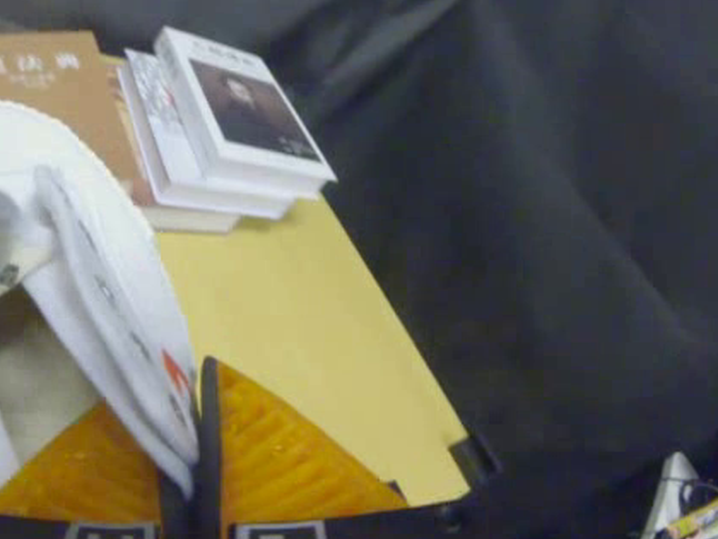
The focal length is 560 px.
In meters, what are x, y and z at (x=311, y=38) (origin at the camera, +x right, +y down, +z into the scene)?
(-0.074, -0.504, 0.991)

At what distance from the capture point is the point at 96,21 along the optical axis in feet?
2.455

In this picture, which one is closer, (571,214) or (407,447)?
(407,447)

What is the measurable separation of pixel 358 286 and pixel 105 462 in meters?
0.626

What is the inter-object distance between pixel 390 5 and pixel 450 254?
591 millimetres

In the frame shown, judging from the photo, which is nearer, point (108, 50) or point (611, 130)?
point (108, 50)

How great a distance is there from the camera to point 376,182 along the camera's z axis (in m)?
1.295

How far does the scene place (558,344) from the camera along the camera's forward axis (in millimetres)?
1001

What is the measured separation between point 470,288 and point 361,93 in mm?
539

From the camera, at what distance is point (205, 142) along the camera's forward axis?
1.808 feet

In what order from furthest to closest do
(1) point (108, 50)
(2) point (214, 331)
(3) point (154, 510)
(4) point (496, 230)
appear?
1. (4) point (496, 230)
2. (1) point (108, 50)
3. (2) point (214, 331)
4. (3) point (154, 510)

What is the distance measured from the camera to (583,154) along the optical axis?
3.217 ft

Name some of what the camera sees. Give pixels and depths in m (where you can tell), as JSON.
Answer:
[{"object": "white low-top shoe", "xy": [26, 291]}, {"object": "yellow-tan wooden table", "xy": [291, 308], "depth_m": 0.624}, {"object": "brown book", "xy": [35, 72], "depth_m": 0.499}]

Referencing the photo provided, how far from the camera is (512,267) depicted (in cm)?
107.1

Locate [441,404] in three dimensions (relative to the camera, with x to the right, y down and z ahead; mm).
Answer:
(112, 196, 689)

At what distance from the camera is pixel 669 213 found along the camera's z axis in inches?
34.68

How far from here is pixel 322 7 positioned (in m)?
0.931

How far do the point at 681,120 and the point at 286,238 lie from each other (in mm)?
740
